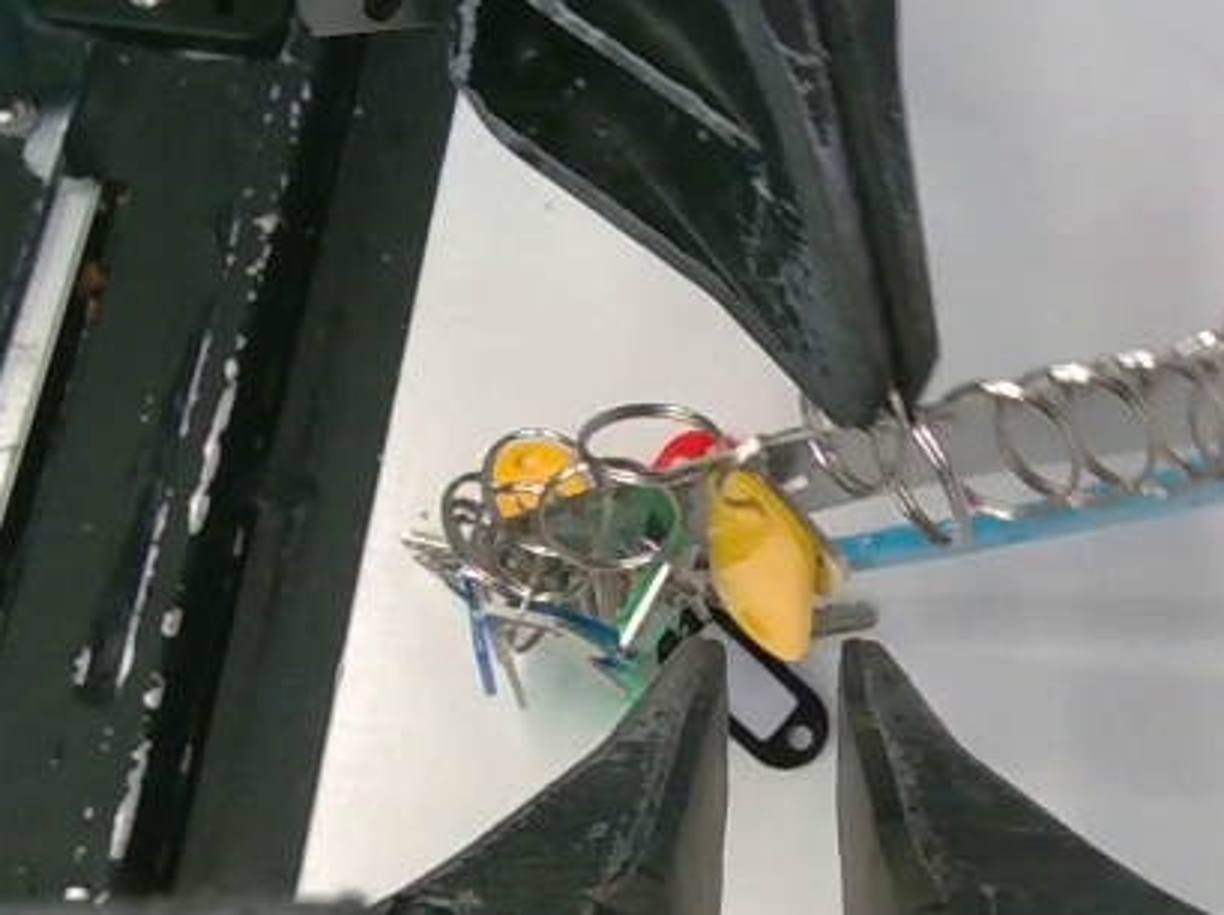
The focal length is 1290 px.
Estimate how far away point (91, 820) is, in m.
0.296
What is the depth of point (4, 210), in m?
0.339
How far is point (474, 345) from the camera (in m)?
0.344
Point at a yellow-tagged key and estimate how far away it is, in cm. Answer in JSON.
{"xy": [761, 551], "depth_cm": 17.8}
